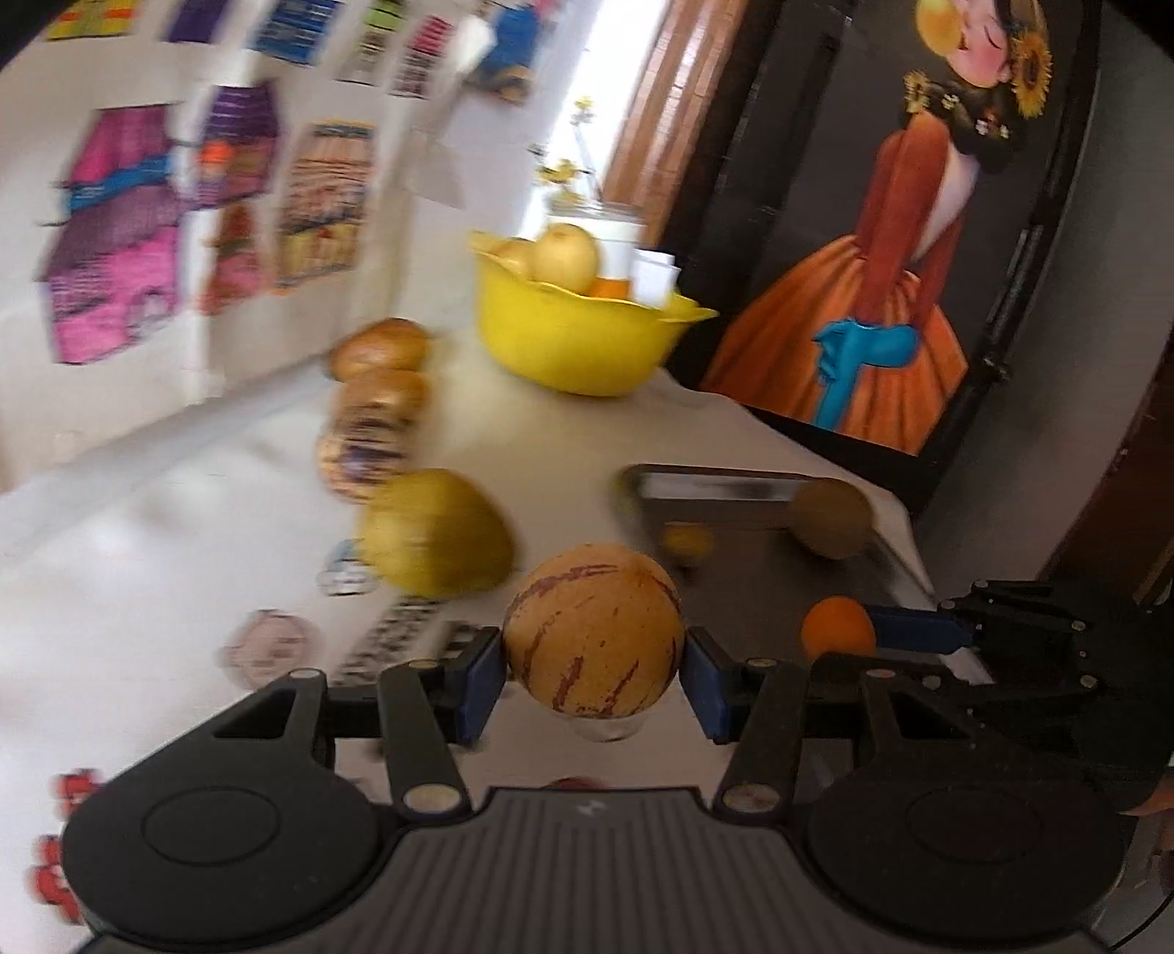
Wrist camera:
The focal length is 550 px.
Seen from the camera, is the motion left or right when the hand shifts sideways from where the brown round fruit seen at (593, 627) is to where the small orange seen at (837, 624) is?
right
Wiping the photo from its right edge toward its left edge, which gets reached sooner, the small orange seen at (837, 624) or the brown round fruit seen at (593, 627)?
the small orange
